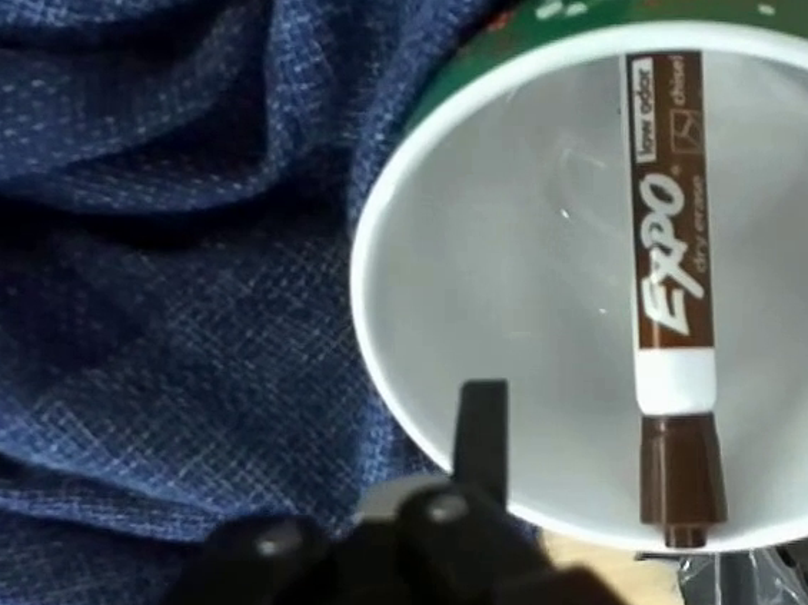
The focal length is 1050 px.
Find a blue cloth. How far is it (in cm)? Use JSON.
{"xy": [16, 50], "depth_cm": 22.7}
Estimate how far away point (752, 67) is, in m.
0.241
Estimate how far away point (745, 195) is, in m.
0.257
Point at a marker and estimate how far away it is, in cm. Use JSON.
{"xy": [664, 79], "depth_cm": 21.6}
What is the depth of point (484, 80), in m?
0.164
